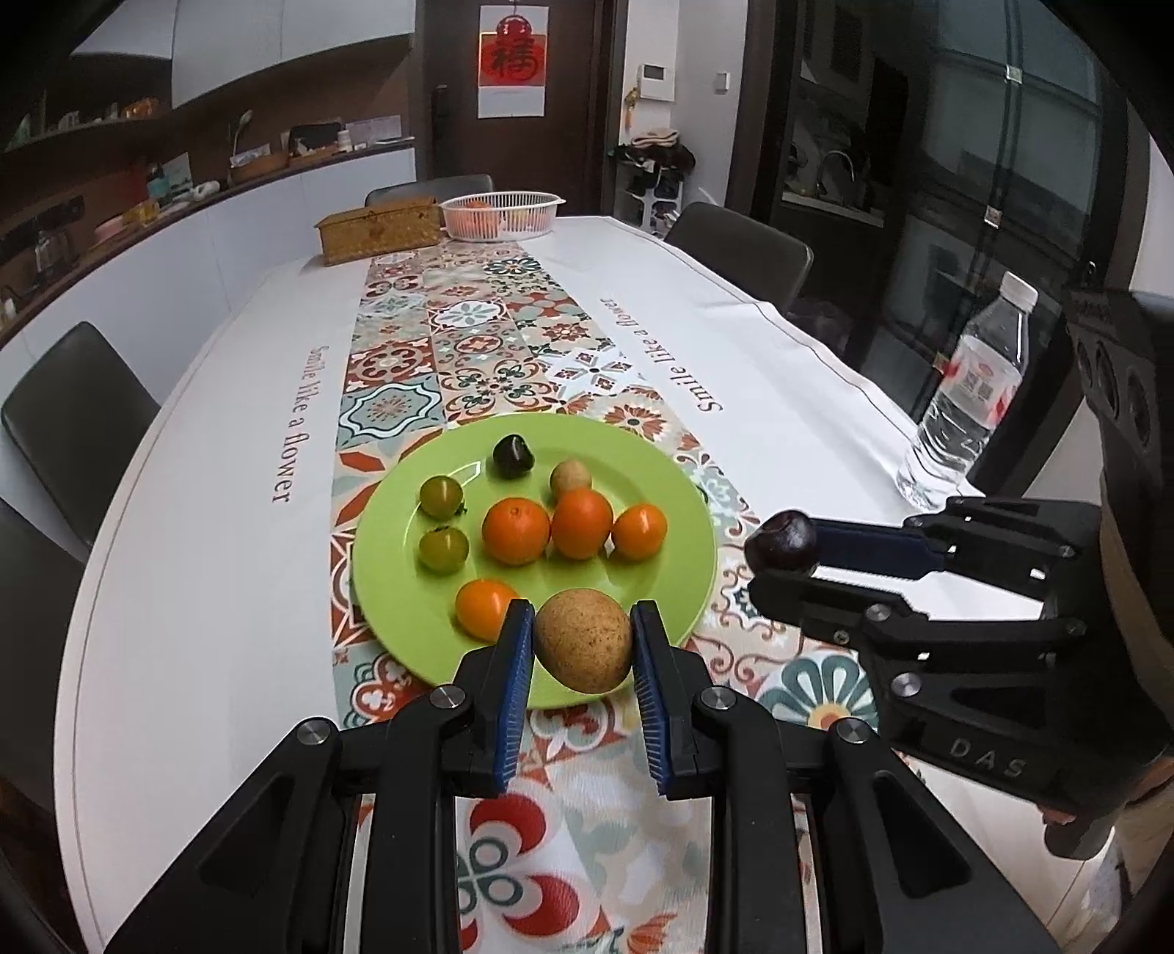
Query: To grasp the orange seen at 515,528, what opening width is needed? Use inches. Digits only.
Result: 1.5
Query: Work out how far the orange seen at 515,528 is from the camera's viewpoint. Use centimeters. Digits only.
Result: 24.6
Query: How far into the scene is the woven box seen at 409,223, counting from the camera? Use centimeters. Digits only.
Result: 73.4
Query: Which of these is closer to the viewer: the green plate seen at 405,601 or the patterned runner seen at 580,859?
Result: patterned runner
